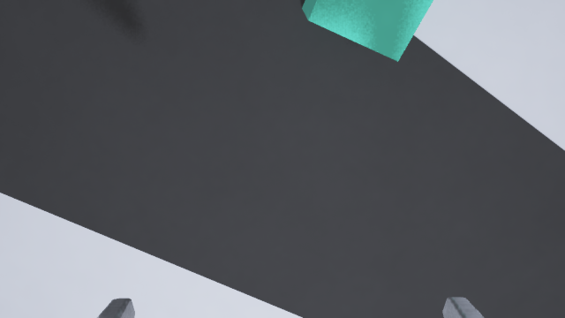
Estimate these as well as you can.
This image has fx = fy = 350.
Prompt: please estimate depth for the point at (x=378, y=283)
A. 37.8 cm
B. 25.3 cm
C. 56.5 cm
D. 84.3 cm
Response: B

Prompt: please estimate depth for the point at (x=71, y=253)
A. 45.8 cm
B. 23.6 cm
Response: B

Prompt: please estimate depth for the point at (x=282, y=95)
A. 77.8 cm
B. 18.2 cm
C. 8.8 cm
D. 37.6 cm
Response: B

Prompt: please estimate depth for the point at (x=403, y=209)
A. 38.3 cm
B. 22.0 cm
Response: B

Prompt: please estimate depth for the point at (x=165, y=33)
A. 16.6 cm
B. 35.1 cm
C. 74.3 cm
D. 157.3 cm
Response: A

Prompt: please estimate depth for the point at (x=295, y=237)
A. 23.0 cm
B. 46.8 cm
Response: A

